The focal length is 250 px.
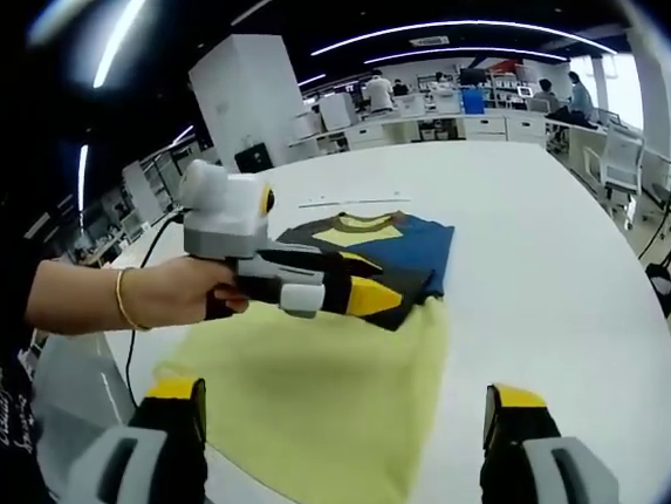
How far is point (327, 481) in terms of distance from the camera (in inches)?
5.04

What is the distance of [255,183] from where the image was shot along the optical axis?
6.94 inches

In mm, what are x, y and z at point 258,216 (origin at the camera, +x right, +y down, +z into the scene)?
(-58, -27, 178)

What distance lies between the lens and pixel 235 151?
9.436ft

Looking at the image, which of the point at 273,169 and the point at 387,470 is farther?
the point at 273,169

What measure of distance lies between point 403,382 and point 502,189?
1.518 feet

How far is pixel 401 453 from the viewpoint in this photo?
0.446 ft

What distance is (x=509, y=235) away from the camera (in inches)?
12.09

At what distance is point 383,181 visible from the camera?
0.627 metres

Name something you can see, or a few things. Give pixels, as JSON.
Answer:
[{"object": "white table", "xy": [561, 238]}]

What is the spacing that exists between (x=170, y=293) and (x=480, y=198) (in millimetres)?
510

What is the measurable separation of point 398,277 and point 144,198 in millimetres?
6578

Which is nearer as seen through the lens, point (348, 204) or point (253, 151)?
point (348, 204)

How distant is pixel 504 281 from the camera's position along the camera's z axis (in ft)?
0.795

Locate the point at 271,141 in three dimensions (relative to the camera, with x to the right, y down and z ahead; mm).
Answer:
(-776, -1345, 2701)

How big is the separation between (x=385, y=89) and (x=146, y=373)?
474.6 centimetres

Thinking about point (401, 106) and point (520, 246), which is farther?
point (401, 106)

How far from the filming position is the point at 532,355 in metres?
0.158
